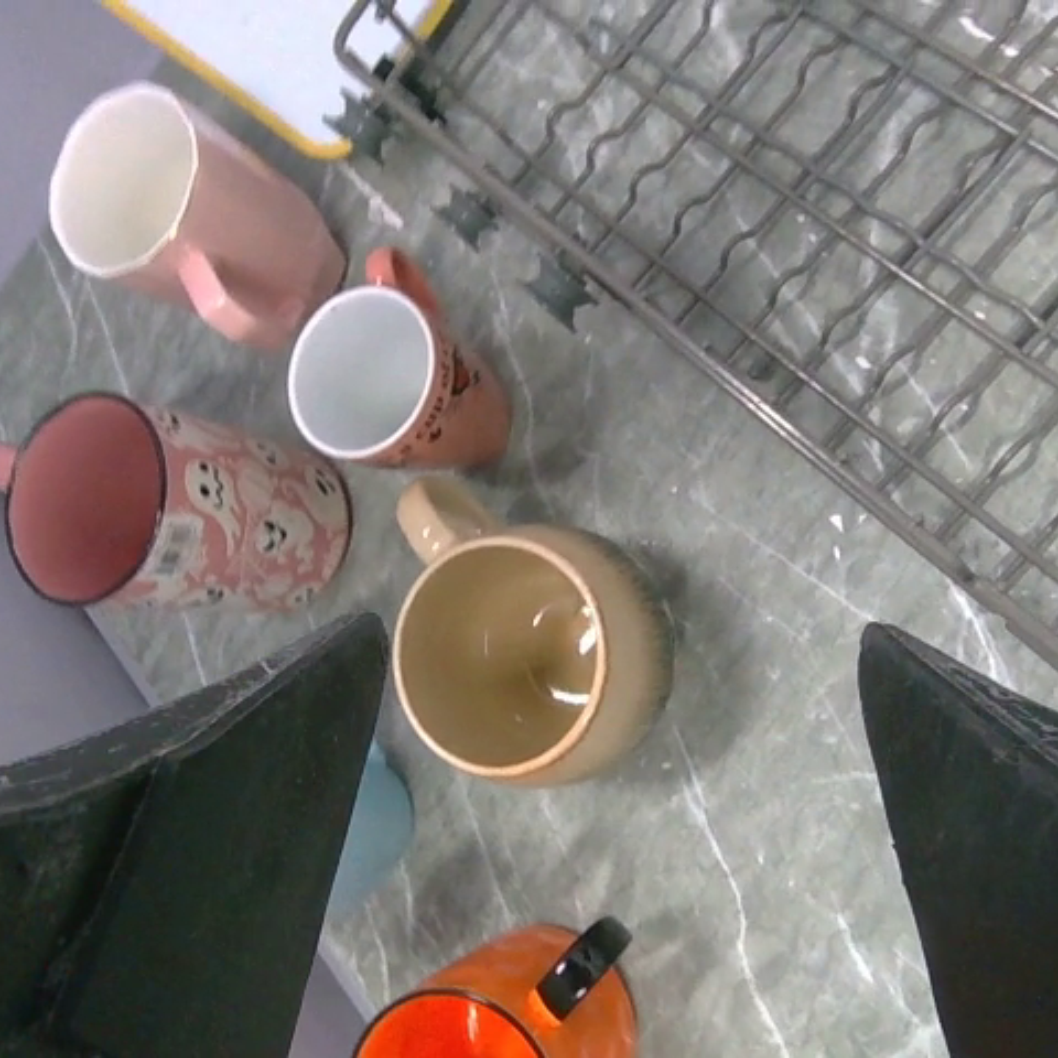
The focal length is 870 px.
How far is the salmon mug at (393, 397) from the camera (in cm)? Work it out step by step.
Physical span ≈ 7.9 cm
Edge pixels: (326, 303), (441, 465)
Span in the image = √((441 - 326)² + (465 - 303)²) = 199 px
Distance from the camera = focal length × physical span / span in the image = 870 × 7.9 / 199 = 34.5 cm
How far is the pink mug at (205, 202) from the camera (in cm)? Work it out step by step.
Physical span ≈ 7.9 cm
Edge pixels: (139, 290), (247, 148)
Span in the image = √((247 - 139)² + (290 - 148)²) = 178 px
Distance from the camera = focal length × physical span / span in the image = 870 × 7.9 / 178 = 38.6 cm
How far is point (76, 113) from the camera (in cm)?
51.4
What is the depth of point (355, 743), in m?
0.136
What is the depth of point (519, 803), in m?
0.390
